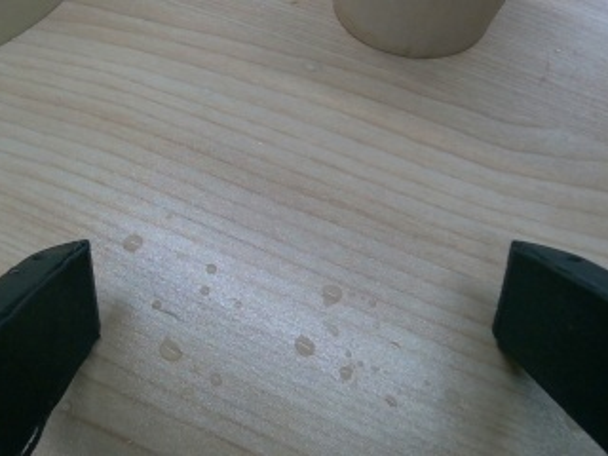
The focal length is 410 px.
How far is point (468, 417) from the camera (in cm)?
9.0
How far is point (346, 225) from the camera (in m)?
0.11
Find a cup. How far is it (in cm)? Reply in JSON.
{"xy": [418, 29], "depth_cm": 12.6}
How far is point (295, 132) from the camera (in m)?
0.12
